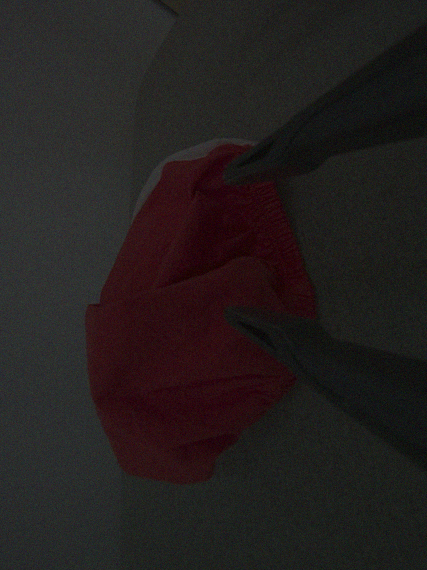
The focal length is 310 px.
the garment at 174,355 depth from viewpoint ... 14 cm
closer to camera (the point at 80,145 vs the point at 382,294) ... The point at 382,294
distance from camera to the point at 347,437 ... 14 cm
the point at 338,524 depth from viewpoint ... 14 cm
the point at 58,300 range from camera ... 49 cm
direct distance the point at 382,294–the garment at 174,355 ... 10 cm
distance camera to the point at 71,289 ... 51 cm
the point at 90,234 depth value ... 56 cm
